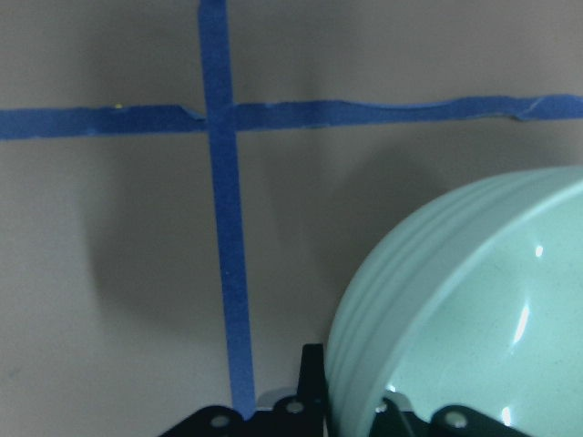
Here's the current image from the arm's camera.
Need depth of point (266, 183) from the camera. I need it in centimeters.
The camera is 16.1 cm from point (266, 183).
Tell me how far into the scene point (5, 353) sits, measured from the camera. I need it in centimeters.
Point (5, 353) sits about 15.4 cm away.
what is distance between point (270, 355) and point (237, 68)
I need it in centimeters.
About 11.4 cm, straight-line.
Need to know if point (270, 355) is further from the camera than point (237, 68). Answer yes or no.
yes
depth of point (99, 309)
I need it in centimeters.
About 15.9 cm.
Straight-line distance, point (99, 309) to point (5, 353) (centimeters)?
About 3.7 cm, straight-line.
